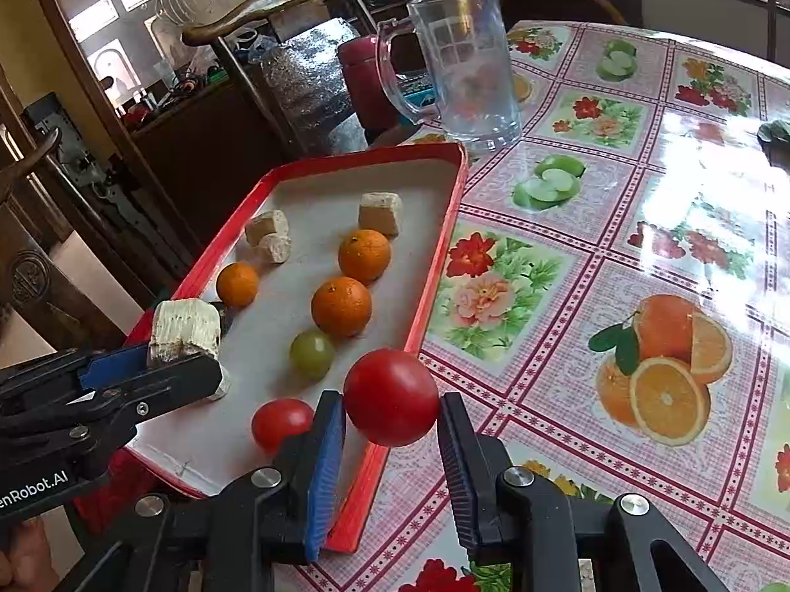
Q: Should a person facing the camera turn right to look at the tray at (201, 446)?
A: Yes
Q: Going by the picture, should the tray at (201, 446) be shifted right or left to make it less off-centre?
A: Right
